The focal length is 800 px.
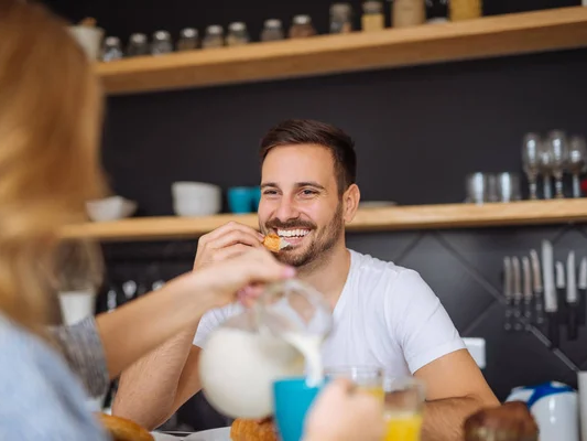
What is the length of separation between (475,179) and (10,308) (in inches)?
81.5

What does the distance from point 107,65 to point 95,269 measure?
2079 mm

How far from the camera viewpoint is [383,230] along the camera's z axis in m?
2.90

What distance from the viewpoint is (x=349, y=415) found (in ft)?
2.42

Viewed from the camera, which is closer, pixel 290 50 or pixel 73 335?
pixel 73 335

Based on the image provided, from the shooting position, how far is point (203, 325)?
1951 millimetres

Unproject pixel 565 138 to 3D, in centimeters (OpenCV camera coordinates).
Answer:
(88, -27, 257)

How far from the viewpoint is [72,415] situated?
709mm

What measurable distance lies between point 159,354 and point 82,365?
62 cm

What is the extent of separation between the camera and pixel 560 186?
2594 millimetres

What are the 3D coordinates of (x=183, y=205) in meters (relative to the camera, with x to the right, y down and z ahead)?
(-0.40, -0.05, 2.92)

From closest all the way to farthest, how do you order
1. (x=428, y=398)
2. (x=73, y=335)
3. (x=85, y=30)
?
(x=73, y=335) → (x=428, y=398) → (x=85, y=30)

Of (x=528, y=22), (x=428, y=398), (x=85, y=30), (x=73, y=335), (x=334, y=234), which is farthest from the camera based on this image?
(x=85, y=30)

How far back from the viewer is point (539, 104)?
2.79 m

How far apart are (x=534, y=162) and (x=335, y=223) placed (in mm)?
837

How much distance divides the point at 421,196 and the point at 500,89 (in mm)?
471

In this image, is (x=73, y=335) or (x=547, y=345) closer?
(x=73, y=335)

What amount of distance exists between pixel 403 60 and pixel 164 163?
106 centimetres

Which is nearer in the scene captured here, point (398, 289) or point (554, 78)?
point (398, 289)

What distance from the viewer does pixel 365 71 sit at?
2985 mm

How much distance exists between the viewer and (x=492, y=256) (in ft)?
9.19

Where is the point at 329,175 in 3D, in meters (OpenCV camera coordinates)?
(0.10, -0.12, 2.16)

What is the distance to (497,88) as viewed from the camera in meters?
2.84
